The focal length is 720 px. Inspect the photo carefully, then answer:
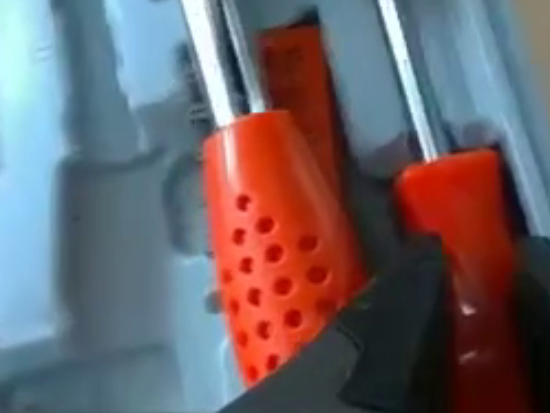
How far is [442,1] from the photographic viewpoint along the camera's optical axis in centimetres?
11.1

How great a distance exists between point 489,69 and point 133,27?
2.36 inches

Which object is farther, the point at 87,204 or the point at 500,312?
the point at 87,204

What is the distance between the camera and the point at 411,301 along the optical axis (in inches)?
3.22

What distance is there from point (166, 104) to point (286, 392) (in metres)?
0.07

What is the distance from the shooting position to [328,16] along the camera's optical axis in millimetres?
117

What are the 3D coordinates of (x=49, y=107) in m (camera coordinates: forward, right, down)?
(0.128, -0.037, -0.017)

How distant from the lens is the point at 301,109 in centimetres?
11.7

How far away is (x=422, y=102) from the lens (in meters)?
0.11

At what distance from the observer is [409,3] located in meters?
0.11

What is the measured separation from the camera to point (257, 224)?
104 mm

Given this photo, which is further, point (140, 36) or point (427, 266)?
point (140, 36)

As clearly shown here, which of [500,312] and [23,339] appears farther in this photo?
[23,339]

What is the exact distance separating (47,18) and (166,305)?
0.175 feet

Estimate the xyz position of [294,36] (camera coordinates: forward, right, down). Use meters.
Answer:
(0.119, 0.003, -0.028)

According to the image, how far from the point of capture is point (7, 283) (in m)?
0.13

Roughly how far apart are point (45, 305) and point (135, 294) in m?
0.01

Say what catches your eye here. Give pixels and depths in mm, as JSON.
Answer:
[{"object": "screwdriver", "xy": [451, 215], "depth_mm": 101}]
